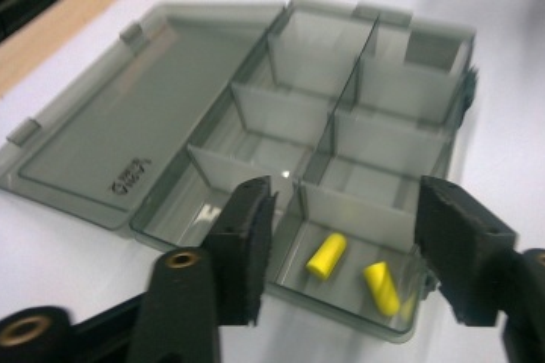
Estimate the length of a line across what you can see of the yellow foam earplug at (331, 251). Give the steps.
Actual size ≈ 2.6 cm
Opposite edges: (314, 274), (343, 236)
Apparent size = sqrt((343 - 314)^2 + (274 - 236)^2) = 48 px
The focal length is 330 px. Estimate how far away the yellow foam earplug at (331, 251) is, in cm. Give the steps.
Distance from the camera = focal length * actual size / apparent size = 330 * 2.6 / 48 = 17.9 cm
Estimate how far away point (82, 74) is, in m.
0.260
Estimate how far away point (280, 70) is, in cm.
23.6
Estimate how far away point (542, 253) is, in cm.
6.9
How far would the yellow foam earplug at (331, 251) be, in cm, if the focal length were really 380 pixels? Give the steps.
Distance from the camera = focal length * actual size / apparent size = 380 * 2.6 / 48 = 20.6 cm
